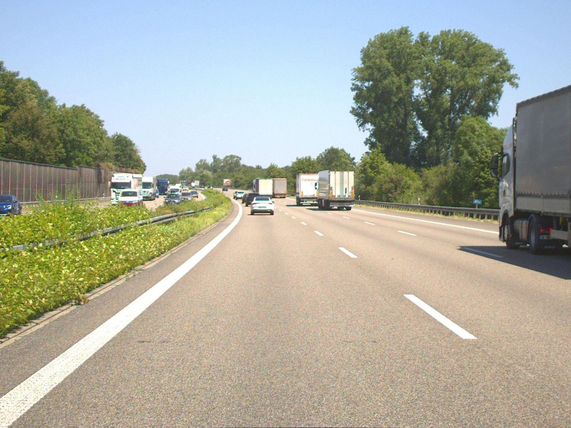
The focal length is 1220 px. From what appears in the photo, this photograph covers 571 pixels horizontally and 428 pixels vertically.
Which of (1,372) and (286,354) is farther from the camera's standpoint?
(286,354)

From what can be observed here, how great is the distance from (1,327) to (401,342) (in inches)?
163

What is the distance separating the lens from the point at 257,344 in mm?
12668

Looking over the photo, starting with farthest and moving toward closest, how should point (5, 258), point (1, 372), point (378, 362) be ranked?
1. point (5, 258)
2. point (378, 362)
3. point (1, 372)

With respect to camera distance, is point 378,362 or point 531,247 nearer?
point 378,362

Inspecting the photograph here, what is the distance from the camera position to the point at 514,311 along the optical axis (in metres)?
16.6

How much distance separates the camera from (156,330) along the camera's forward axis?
1394 cm

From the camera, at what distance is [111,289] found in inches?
816

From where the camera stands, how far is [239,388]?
32.2ft

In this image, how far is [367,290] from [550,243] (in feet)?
42.2

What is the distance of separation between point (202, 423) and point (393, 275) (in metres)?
15.9

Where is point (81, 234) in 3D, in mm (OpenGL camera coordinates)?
(-4190, -411, -25176)

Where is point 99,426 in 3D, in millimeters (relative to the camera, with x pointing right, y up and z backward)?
(-1232, -1399, -8115)

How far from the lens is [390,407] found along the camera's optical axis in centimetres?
895

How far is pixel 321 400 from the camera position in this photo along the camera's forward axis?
9.22 m

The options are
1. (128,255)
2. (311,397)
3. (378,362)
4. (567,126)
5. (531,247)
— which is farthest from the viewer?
(531,247)

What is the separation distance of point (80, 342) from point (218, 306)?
4.48m

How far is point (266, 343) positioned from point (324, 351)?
0.80 meters

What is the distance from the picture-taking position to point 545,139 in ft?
105

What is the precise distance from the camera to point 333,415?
8571mm

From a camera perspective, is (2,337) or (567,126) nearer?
(2,337)

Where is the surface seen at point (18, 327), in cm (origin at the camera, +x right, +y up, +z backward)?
(-292, -123, -1339)

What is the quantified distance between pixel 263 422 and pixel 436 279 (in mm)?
15017
